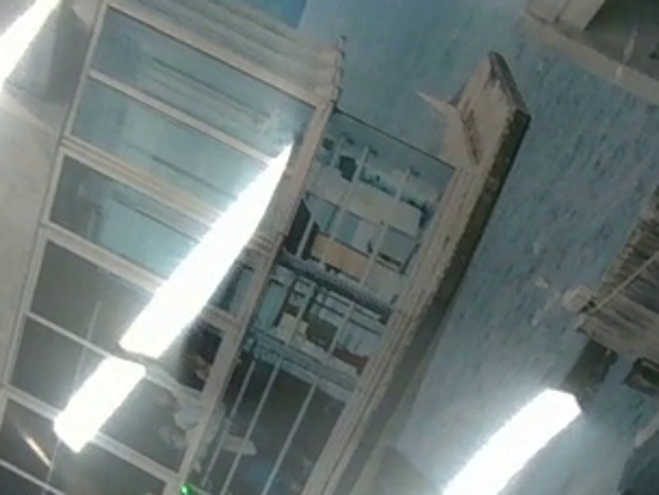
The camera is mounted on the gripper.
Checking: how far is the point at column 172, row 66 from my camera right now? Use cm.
14.3
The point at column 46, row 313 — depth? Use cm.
16.7
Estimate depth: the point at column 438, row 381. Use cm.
14.8
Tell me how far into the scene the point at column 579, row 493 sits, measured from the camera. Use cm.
14.7
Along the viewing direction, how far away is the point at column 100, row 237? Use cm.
15.8
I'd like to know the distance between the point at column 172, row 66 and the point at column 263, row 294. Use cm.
3.7
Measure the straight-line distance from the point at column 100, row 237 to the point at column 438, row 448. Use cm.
6.6
